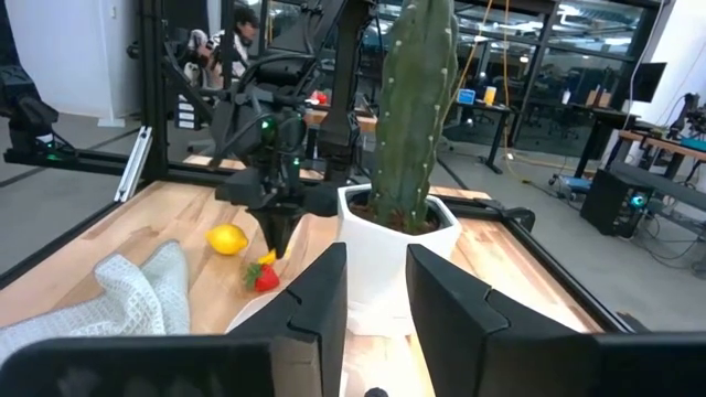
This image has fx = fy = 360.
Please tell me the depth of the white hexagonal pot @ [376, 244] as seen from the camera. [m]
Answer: roughly 0.361 metres
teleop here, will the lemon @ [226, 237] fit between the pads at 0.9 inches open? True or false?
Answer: false
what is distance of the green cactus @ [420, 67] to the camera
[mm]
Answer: roughly 328 millimetres
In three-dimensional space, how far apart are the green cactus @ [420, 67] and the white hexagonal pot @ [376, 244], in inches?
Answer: roughly 6.8 inches
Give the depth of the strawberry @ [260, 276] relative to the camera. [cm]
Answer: roughly 44.3 centimetres
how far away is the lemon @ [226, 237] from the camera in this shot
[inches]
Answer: roughly 19.7 inches
